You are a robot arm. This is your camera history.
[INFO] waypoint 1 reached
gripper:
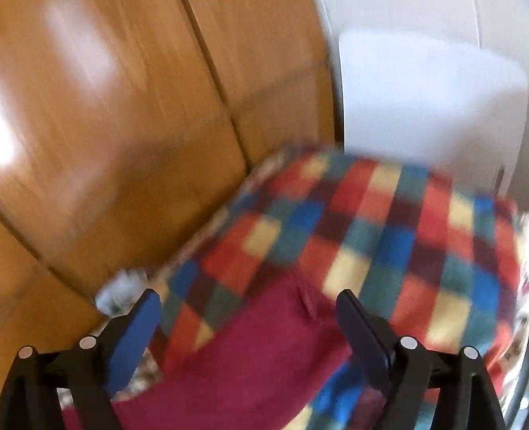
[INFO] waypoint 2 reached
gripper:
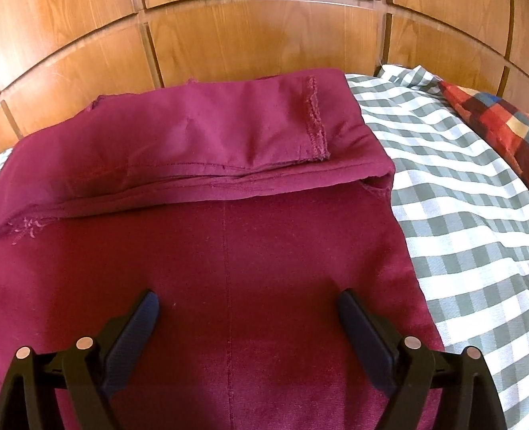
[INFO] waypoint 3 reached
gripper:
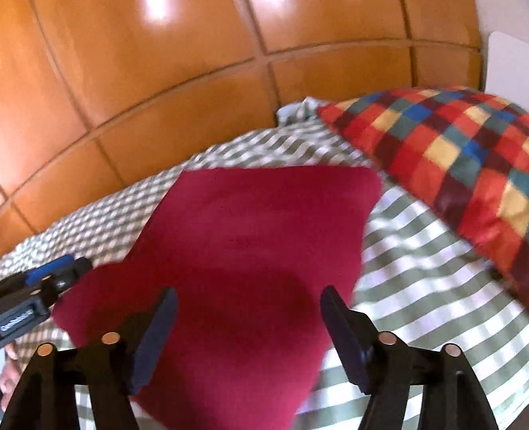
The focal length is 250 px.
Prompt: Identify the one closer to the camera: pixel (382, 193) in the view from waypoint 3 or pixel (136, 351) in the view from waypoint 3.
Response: pixel (136, 351) in the view from waypoint 3

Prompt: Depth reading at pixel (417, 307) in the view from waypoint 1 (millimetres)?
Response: 177

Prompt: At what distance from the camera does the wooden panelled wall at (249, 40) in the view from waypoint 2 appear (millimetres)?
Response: 306

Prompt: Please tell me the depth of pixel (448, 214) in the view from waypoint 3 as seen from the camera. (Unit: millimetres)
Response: 206

